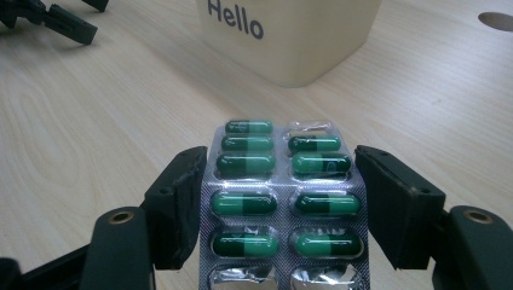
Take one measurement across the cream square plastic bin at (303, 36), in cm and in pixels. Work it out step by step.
Real size ≈ 16.0 cm
Edges: (208, 44), (363, 44)
Size in pixels = 363 − 208 = 155 px
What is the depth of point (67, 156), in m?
0.192
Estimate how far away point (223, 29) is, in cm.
24.4
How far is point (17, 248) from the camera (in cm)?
15.1
